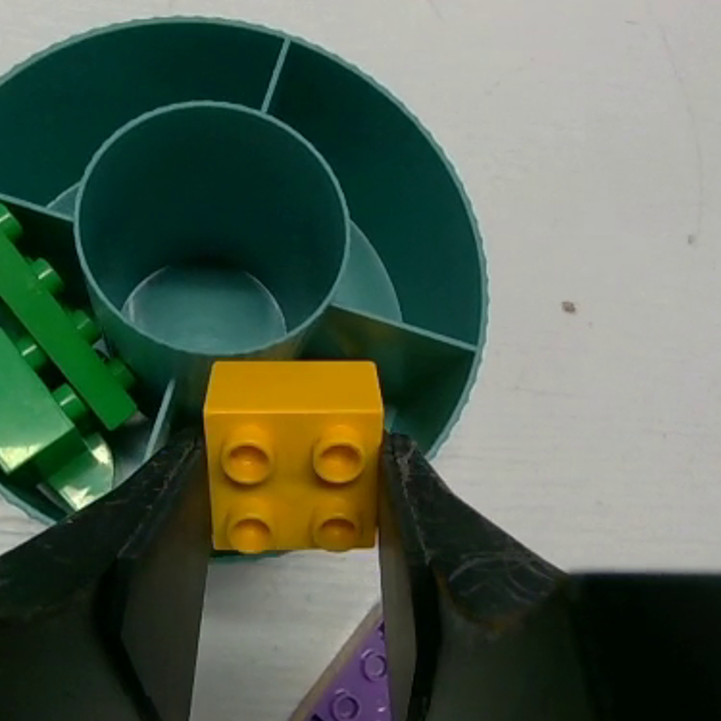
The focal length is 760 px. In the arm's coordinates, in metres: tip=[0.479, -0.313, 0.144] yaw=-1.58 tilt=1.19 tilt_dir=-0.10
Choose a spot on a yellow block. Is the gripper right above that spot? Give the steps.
Yellow block: pixel (293, 425)
Spot straight below the gripper: (297, 449)
Gap right in the picture ~ -0.003 m
Gap up in the picture ~ 0.002 m
Picture right, in the arm's axes = (cos(yaw), sin(yaw)) = (cos(-1.58), sin(-1.58)) = (-0.009, -1.000)
Picture up, in the arm's axes = (-sin(yaw), cos(yaw)) = (1.000, -0.009)
Move = gap right * picture right + gap up * picture up = -0.003 * (-0.009, -1.000) + 0.002 * (1.000, -0.009) = (0.002, 0.003) m
Target = tip + move = (0.479, -0.313) + (0.002, 0.003) = (0.481, -0.310) m
Distance to move = sqrt(0.002**2 + 0.003**2) = 0.004 m
Lined up (within 0.02 m)? 0.004 < 0.02, so yes
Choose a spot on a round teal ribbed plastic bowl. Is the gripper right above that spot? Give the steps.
Round teal ribbed plastic bowl: pixel (229, 195)
Spot straight below the gripper: (297, 449)
Gap right in the picture ~ -0.012 m
Gap up in the picture ~ 0.079 m
Picture right, in the arm's axes = (cos(yaw), sin(yaw)) = (cos(-1.58), sin(-1.58)) = (-0.009, -1.000)
Picture up, in the arm's axes = (-sin(yaw), cos(yaw)) = (1.000, -0.009)
Move = gap right * picture right + gap up * picture up = -0.012 * (-0.009, -1.000) + 0.079 * (1.000, -0.009) = (0.079, 0.011) m
Target = tip + move = (0.479, -0.313) + (0.079, 0.011) = (0.558, -0.302) m
Distance to move = sqrt(0.079**2 + 0.011**2) = 0.080 m
Lined up (within 0.02 m)? 0.080 >= 0.02, so no
